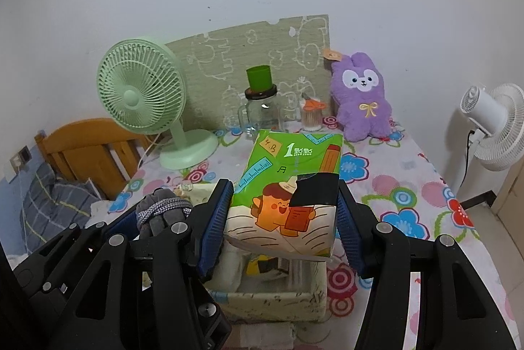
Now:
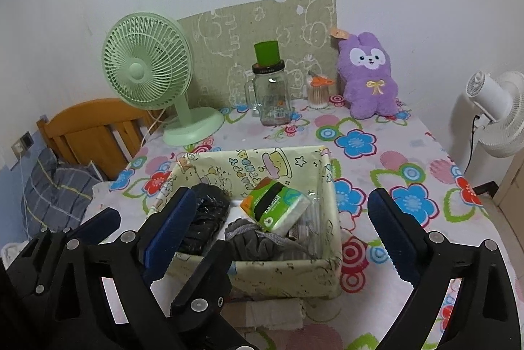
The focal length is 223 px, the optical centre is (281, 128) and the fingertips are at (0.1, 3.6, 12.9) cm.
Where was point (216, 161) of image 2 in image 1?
[210, 192]
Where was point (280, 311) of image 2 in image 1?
[272, 333]
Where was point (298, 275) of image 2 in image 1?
[285, 305]
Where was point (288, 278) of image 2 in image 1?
[276, 308]
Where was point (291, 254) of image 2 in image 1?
[278, 288]
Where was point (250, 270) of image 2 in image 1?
[241, 300]
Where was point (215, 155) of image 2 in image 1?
[209, 186]
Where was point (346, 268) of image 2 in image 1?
[336, 294]
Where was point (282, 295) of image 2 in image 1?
[273, 319]
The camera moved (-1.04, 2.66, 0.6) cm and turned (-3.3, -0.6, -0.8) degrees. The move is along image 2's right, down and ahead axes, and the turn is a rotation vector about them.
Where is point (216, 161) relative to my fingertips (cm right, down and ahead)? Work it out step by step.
In image 1: (210, 192)
Lens distortion: too large to triangulate
Estimated depth ≈ 28.6 cm
Right of the camera ≈ -8.7 cm
Down from the camera ≈ 4.4 cm
Offset = (right, down, depth) - fingertips = (-8.7, 4.4, 28.6) - (0.1, 3.6, 12.9) = (-8.8, 0.8, 15.7) cm
Between the fingers? no
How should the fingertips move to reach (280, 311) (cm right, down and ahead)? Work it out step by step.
In image 1: (272, 333)
Lens distortion: too large to triangulate
Estimated depth ≈ 17.5 cm
Right of the camera ≈ -0.1 cm
Down from the camera ≈ 19.2 cm
Offset = (right, down, depth) - fingertips = (-0.1, 19.2, 17.5) - (0.1, 3.6, 12.9) = (-0.2, 15.6, 4.6) cm
Between the fingers? no
